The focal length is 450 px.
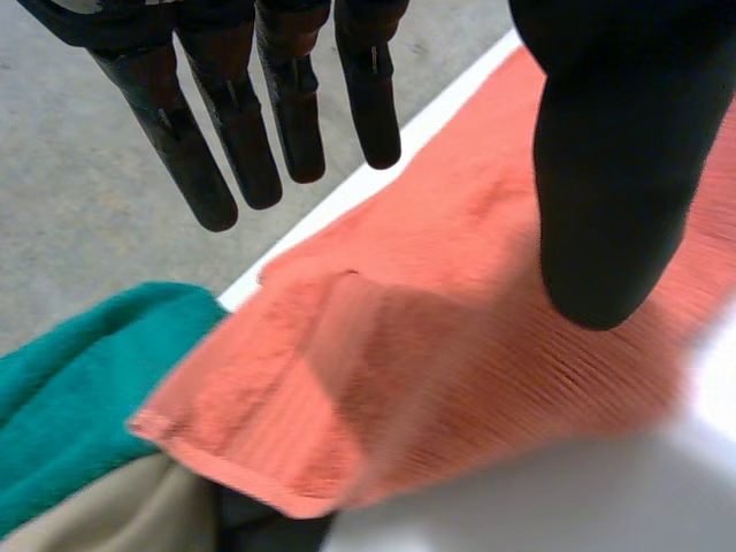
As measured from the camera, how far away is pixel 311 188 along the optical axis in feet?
2.264

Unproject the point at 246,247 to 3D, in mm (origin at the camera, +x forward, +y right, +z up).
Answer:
(677, -183, 48)

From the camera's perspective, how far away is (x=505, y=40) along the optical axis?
2.373ft

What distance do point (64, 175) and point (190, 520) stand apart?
0.550 meters

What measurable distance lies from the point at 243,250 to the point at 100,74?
286mm

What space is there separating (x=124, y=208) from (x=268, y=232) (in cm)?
19.6

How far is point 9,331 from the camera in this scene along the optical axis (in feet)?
1.945

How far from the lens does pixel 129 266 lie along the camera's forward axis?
0.627 m

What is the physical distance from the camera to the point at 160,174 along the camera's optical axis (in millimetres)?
615

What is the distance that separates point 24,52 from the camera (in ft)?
1.751

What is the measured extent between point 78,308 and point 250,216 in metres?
0.266

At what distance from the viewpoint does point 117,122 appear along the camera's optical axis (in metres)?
0.584

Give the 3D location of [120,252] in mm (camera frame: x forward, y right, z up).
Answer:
(620, -344, 38)

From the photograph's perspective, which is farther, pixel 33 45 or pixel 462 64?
pixel 462 64

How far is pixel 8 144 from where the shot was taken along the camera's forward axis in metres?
0.547

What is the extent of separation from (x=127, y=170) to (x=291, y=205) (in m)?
0.226

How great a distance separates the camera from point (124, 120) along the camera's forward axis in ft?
1.923

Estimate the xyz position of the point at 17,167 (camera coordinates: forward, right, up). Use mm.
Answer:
(556, -437, 140)

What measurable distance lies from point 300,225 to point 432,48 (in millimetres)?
349
